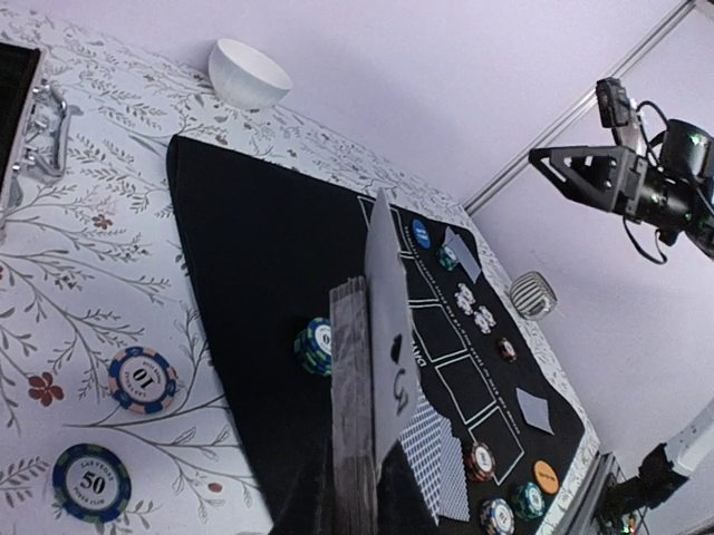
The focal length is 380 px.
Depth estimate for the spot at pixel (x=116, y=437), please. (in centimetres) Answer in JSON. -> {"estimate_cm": 15.2}
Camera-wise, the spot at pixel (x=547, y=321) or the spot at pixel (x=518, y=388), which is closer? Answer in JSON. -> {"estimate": "spot at pixel (x=518, y=388)"}
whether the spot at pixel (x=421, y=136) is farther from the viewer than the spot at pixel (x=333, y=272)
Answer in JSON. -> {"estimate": true}
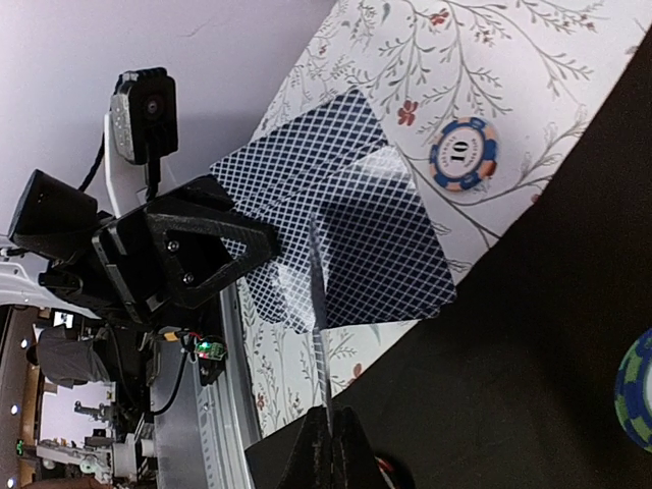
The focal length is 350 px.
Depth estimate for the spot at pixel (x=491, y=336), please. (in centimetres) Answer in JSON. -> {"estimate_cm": 12.8}
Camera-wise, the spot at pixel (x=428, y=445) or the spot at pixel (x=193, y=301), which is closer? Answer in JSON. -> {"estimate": "spot at pixel (x=428, y=445)"}
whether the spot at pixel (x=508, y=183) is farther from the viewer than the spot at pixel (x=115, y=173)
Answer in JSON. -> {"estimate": false}
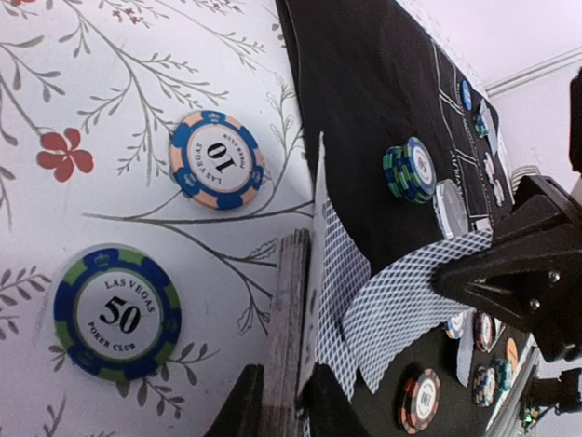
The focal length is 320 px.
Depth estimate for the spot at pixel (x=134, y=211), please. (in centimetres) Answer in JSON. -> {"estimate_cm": 9.2}
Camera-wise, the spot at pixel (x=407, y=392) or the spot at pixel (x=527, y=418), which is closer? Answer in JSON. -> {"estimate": "spot at pixel (x=407, y=392)"}
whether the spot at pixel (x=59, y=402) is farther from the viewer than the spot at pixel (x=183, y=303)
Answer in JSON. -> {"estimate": false}
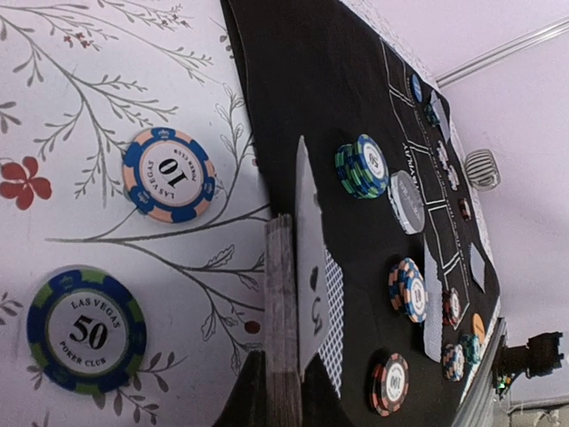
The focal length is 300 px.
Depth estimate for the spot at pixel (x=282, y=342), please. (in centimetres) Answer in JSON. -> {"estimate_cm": 7.8}
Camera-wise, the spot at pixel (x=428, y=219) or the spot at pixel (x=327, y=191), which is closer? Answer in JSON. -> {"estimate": "spot at pixel (x=327, y=191)"}
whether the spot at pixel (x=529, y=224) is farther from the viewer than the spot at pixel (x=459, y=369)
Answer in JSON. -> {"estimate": true}
